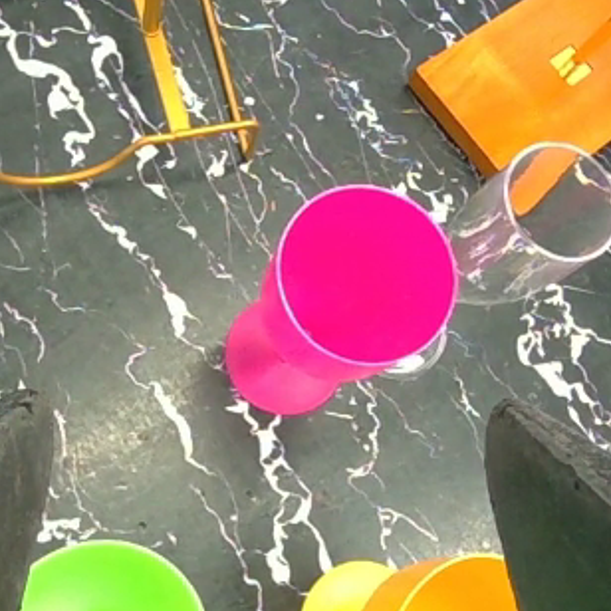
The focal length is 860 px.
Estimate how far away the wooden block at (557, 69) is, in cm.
62.4
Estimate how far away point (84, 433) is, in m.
0.494
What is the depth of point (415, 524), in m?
0.519
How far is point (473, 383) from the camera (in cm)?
55.2
